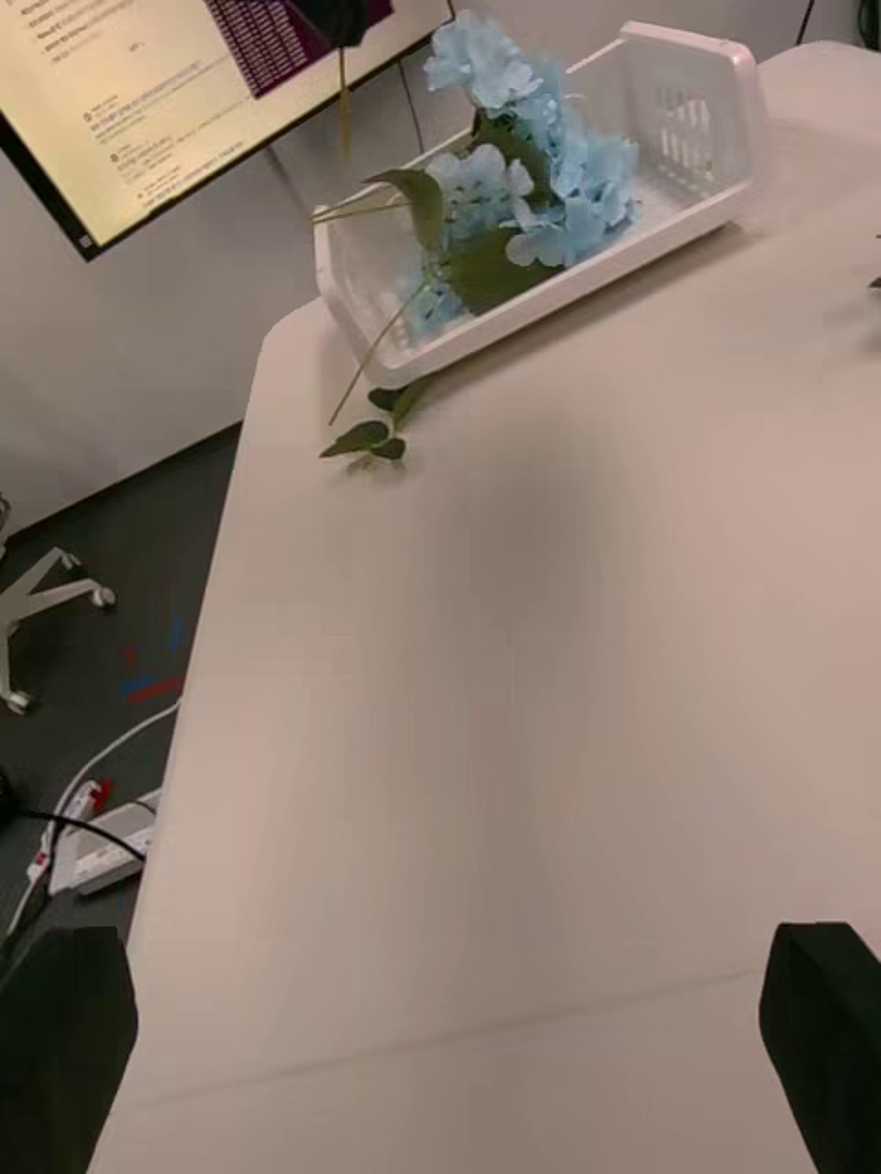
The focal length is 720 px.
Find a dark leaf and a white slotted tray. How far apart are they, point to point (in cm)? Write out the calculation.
Dark leaf: at (362, 437), depth ≈ 62.7 cm
White slotted tray: at (698, 123), depth ≈ 61.5 cm
Difference in the image plane ≈ 39.6 cm
Depth difference = 62.7 - 61.5 = 1.2 cm
Straight-line distance = sqrt(difference in the image plane^2 + depth difference^2) = sqrt(39.6^2 + 1.2^2) = 39.6 cm
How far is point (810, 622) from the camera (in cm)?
33.9
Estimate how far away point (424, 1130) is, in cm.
27.3
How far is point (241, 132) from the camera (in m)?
1.67
